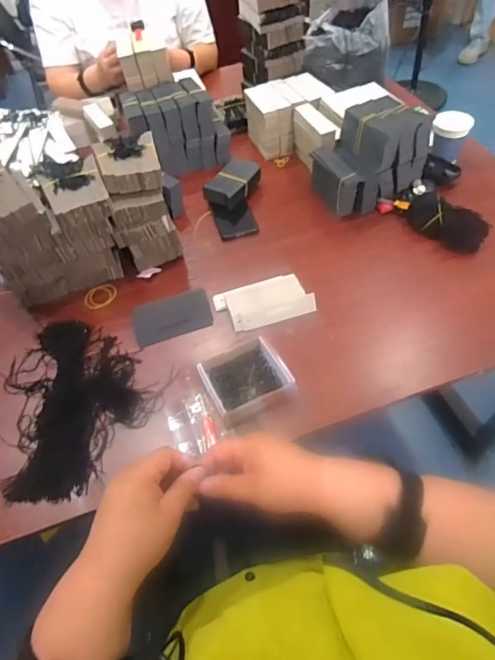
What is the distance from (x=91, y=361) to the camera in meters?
0.67

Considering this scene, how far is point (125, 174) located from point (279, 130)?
439 millimetres

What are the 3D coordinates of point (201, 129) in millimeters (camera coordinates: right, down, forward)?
(-103, -443, 933)

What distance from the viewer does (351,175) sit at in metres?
0.78

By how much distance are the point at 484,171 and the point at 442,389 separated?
66.0cm

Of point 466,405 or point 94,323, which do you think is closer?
point 94,323

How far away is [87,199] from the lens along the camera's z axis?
658 millimetres

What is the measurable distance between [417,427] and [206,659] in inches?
44.51

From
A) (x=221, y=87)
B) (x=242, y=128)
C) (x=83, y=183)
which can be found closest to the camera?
(x=83, y=183)

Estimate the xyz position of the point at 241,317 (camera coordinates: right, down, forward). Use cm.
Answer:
(-0.9, -2.1, 68.4)

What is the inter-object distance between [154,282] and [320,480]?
0.51m

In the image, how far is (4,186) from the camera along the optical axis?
24.74 inches

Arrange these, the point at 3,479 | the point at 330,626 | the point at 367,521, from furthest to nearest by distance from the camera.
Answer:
1. the point at 3,479
2. the point at 367,521
3. the point at 330,626

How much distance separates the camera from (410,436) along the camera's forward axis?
1.29m

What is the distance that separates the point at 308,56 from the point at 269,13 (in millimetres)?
154

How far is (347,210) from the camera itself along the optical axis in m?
0.83

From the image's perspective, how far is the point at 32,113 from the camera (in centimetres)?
110.7

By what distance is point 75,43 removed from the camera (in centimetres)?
123.0

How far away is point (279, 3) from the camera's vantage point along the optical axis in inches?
34.83

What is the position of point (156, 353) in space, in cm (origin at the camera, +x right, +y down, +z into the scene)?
(-14.7, 3.7, 67.8)

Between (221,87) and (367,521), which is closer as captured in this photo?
(367,521)

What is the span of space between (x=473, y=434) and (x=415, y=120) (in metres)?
0.92

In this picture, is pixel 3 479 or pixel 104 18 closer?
pixel 3 479
